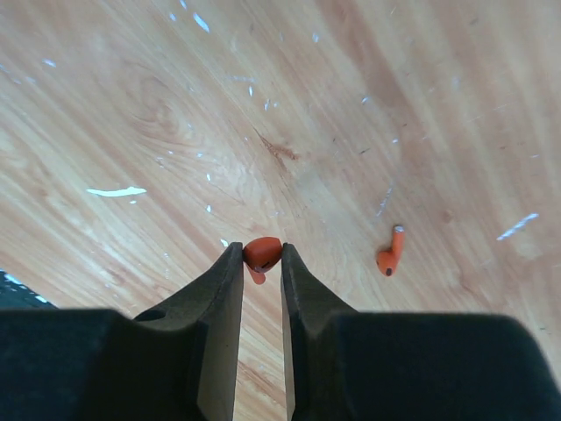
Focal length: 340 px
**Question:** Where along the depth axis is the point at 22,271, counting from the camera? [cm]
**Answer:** 23.2 centimeters

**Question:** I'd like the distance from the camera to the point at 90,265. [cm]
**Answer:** 22.9 centimeters

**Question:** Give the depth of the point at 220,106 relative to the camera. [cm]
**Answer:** 17.8 centimeters

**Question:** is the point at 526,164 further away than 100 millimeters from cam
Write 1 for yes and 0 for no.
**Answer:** 1

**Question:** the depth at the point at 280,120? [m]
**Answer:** 0.182 meters

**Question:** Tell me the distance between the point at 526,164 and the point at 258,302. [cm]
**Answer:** 19.0 centimeters

